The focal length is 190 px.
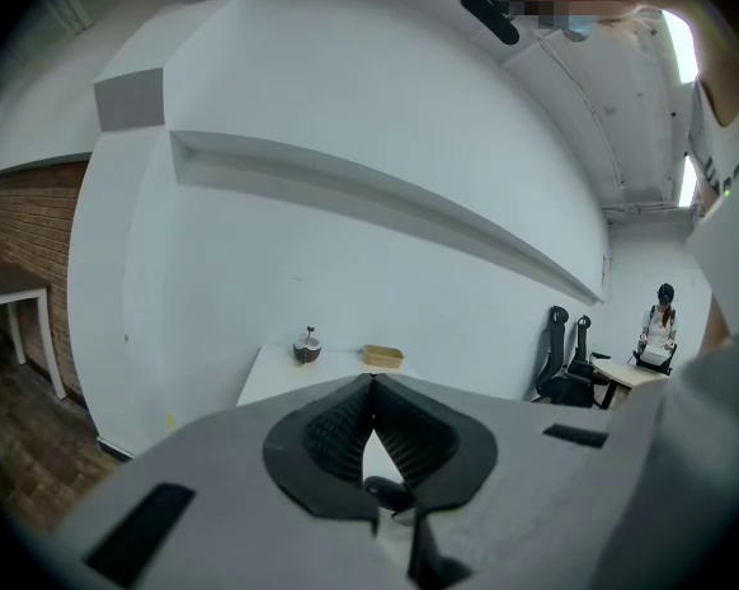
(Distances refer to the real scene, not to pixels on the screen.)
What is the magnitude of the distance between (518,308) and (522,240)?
1.829 ft

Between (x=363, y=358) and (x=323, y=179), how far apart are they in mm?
772

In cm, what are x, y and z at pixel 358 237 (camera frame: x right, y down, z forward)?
(-4.6, -24.3, 78.7)

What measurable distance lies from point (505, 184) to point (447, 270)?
2.027 feet

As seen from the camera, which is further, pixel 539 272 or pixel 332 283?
pixel 539 272

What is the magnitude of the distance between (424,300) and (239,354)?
0.883 metres

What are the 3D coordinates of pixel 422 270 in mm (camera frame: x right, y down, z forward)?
(257, -116, 904)

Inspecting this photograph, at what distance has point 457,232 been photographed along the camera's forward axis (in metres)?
0.943

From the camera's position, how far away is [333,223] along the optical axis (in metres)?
0.745

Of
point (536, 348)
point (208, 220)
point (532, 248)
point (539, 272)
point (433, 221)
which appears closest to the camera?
point (208, 220)

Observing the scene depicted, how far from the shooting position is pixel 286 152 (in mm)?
556

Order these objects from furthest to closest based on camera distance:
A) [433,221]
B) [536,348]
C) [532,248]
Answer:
[536,348] > [532,248] > [433,221]

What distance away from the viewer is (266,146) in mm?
515

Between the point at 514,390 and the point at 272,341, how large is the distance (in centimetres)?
197.9

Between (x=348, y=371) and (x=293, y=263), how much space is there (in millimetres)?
467

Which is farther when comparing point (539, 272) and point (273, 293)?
point (539, 272)

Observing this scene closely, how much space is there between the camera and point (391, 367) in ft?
2.586

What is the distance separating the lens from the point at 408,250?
2.843 ft

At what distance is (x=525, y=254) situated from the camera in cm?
114.8

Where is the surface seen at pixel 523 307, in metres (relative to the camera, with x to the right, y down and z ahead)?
(1.189, 0.115, 1.241)

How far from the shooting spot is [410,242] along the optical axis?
86.4 centimetres

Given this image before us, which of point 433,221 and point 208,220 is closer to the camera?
point 208,220

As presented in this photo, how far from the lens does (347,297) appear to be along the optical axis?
2.665ft
